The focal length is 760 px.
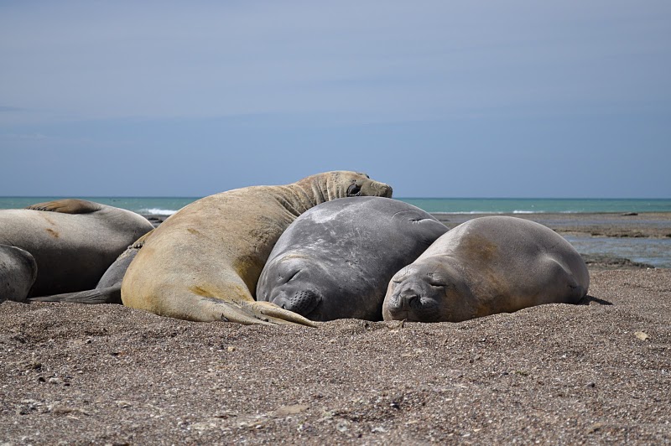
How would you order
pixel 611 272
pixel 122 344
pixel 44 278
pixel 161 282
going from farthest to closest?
pixel 611 272, pixel 44 278, pixel 161 282, pixel 122 344

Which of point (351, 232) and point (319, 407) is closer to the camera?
point (319, 407)

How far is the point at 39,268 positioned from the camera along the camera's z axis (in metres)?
8.11

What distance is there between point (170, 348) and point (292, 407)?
1.44 m

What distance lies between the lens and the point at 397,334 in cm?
514

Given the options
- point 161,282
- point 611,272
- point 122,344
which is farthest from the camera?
point 611,272

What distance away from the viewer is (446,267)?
240 inches

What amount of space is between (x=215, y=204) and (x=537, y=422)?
5.05 m

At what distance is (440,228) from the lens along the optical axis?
7.29 metres

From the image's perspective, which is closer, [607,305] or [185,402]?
[185,402]

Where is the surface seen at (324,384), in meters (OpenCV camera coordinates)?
(-0.06, 0.84, 3.95)

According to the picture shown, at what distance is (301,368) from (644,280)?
6592 mm

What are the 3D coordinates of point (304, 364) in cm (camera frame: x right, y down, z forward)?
(-18, 81, 436)

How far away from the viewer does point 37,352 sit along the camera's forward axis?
15.1 ft

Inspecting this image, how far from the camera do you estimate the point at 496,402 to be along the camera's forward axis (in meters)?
3.54

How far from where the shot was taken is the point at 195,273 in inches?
249

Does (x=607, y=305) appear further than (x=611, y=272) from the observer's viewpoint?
No

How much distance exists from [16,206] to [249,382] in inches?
2480

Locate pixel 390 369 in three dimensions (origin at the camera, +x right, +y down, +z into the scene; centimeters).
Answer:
(31, 82, 426)

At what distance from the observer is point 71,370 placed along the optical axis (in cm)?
424

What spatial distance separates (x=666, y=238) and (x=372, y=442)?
20.2 m

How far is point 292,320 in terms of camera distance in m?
5.79

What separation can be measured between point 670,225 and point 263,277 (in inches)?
1042
